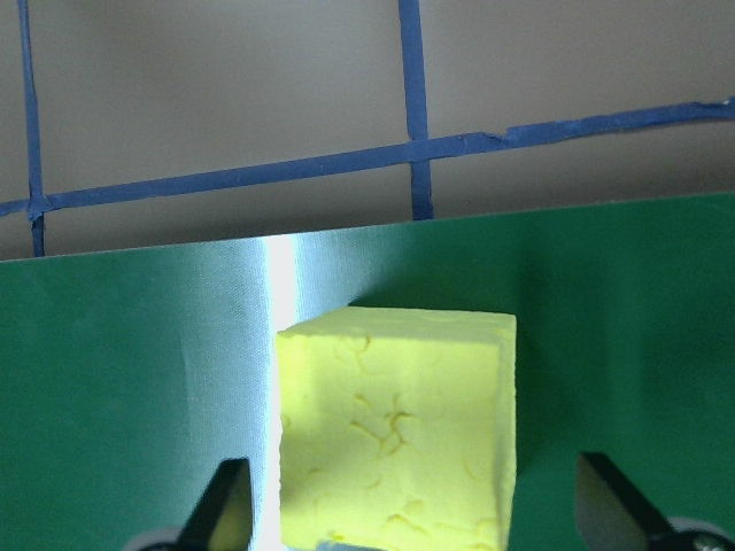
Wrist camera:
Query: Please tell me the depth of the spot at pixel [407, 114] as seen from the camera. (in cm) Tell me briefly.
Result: Its depth is about 26.0 cm.
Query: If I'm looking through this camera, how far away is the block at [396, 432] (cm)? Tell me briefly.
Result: 14.2 cm or so.
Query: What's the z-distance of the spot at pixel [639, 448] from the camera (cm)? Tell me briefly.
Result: Estimated at 17.2 cm.
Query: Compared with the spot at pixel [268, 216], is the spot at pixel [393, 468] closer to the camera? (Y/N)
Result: Y
